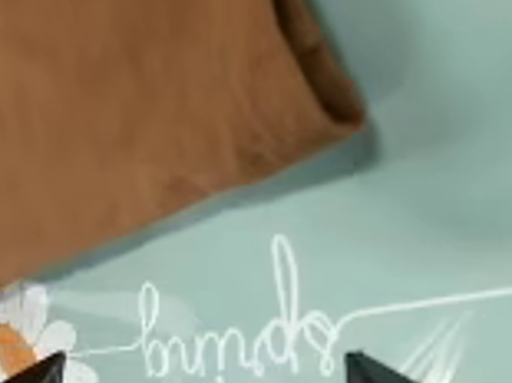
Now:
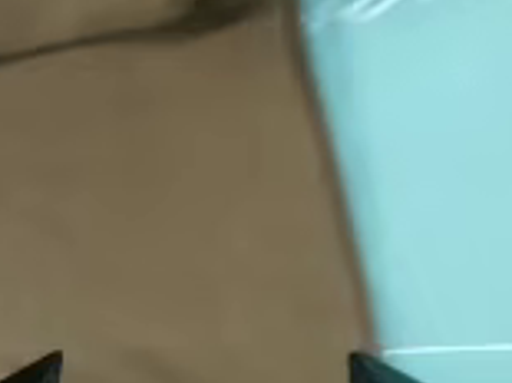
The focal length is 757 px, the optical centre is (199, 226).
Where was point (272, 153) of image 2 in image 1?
[192, 82]
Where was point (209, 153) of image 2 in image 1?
[135, 93]
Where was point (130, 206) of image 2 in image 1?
[80, 167]
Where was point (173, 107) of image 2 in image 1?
[91, 45]
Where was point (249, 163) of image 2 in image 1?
[173, 98]
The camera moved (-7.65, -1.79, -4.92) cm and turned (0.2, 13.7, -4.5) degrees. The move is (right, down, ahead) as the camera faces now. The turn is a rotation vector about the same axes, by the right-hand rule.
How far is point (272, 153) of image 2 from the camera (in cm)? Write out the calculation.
In image 1: (192, 82)
Lens distortion: small
Corrected for the turn = (192, 82) rotated by (-0.2, -13.7, 4.5) degrees = (19, 73)
Parallax in x = 19 - 272 = -253 px
Pixels from centre = 19 - 199 = -180 px
Depth = (focal length * move right - pixels from centre * move ahead) / parallax = (757 * (-7.65) - (-180) * (-4.92)) / (-253) = (-5791.05 - 885.6) / (-253) = -6676.65 / (-253) = 26.4 cm
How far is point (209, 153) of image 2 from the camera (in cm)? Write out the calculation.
In image 1: (135, 93)
Lens distortion: small
Corrected for the turn = (135, 93) rotated by (-0.2, -13.7, 4.5) degrees = (-43, 77)
Parallax in x = -43 - 209 = -252 px
Pixels from centre = -43 - 199 = -242 px
Depth = (focal length * move right - pixels from centre * move ahead) / parallax = (757 * (-7.65) - (-242) * (-4.92)) / (-252) = (-5791.05 - 1190.64) / (-252) = -6981.69 / (-252) = 27.7 cm
